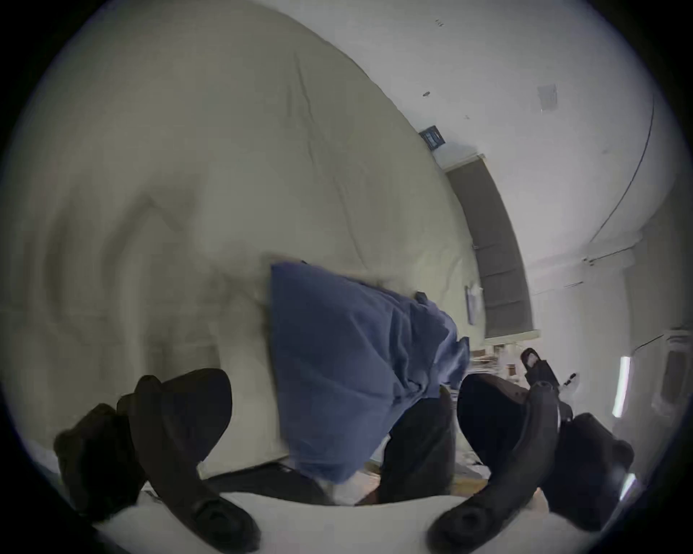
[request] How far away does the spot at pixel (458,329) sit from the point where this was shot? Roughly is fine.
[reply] 21 in.
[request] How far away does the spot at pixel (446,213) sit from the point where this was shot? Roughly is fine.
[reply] 29 in.
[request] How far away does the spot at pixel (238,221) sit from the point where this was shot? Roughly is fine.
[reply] 5 in.
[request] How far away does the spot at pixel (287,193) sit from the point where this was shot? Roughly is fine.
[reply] 6 in.
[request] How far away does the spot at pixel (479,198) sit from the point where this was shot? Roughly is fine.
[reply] 40 in.
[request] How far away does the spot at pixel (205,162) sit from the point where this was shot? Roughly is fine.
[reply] 4 in.
